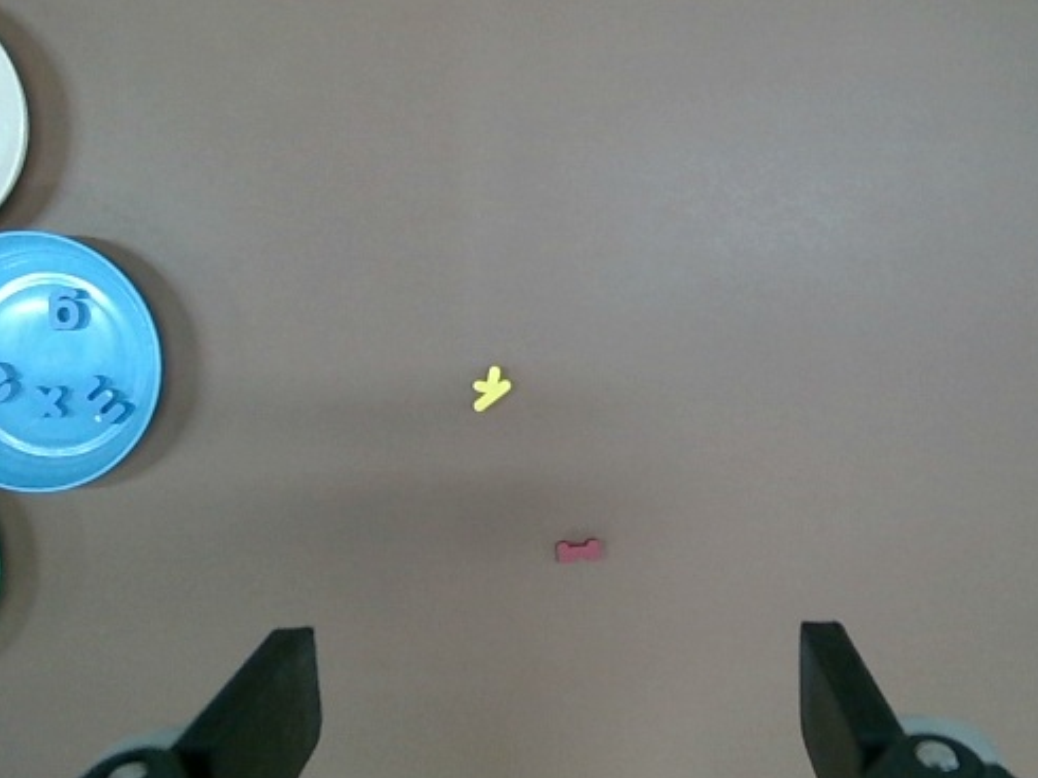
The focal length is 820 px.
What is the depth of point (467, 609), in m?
0.649
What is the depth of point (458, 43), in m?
0.617
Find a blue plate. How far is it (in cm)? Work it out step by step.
Position in the image: (45, 346)
Edge pixels: (45, 234), (45, 490)
Apparent size = 490 − 234 = 256 px
Actual size ≈ 19.4 cm
Distance from the camera = focal length × actual size ÷ apparent size = 820 × 19.4 ÷ 256 = 62.1 cm
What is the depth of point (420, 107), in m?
0.621
